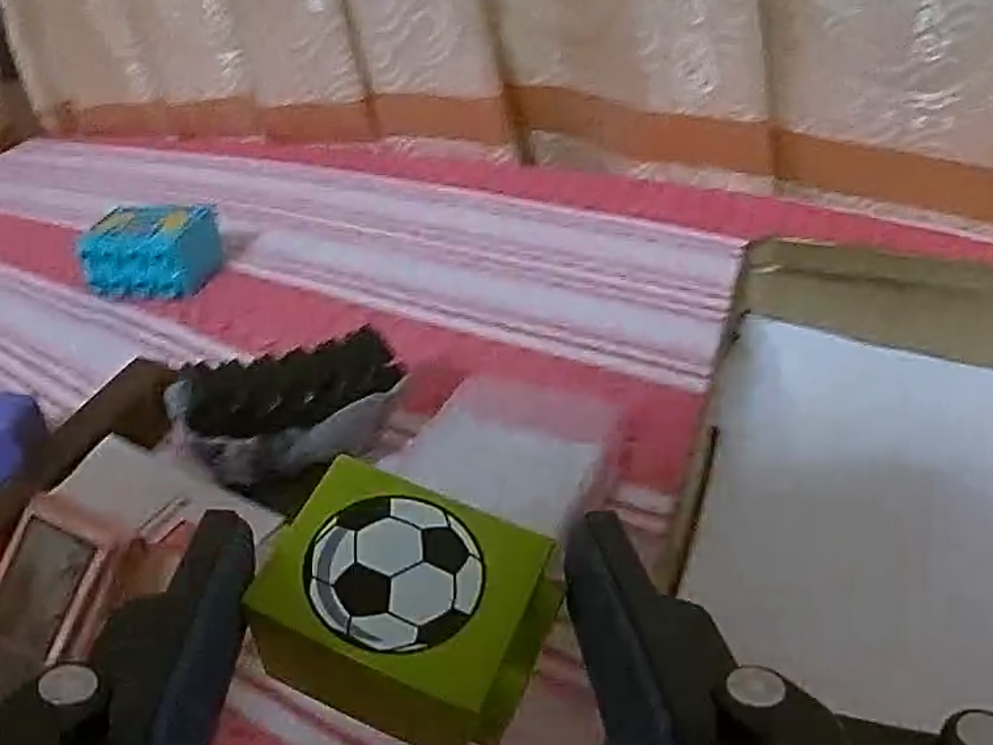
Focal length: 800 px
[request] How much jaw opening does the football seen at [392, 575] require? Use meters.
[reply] It measures about 0.024 m.
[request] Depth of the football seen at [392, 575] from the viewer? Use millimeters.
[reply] Its depth is about 103 mm.
